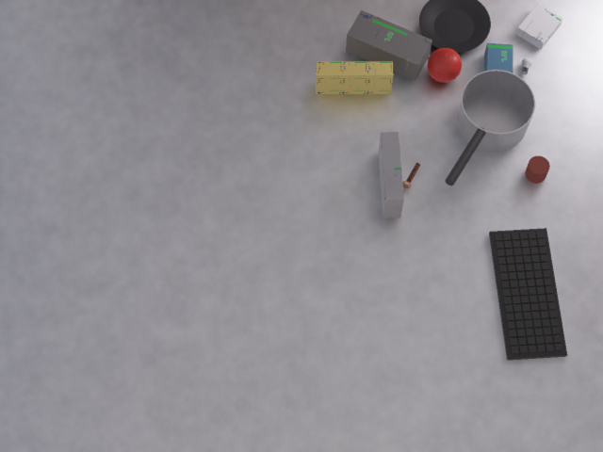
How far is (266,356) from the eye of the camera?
2.580 m

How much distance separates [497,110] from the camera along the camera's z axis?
9.269 feet

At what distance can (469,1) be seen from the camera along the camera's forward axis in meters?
2.937

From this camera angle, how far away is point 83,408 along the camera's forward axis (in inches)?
99.70

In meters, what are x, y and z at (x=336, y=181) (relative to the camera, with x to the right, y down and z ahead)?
(0.082, -0.103, 2.753)

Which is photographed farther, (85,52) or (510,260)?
(85,52)

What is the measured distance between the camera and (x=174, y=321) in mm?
2612

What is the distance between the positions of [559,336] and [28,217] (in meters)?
1.214

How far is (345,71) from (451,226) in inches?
17.27

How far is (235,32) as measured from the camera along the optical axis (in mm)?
2920

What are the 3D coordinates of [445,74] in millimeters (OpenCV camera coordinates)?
(338, -356, 2806)

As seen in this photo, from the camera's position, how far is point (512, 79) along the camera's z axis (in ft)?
9.117

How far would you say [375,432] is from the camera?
2511mm

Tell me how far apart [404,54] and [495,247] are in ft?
1.676

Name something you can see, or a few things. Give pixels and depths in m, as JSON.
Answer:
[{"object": "keyboard", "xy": [527, 294], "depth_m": 2.621}]

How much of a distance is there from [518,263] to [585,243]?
0.167 metres

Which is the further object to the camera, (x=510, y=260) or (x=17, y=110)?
(x=17, y=110)
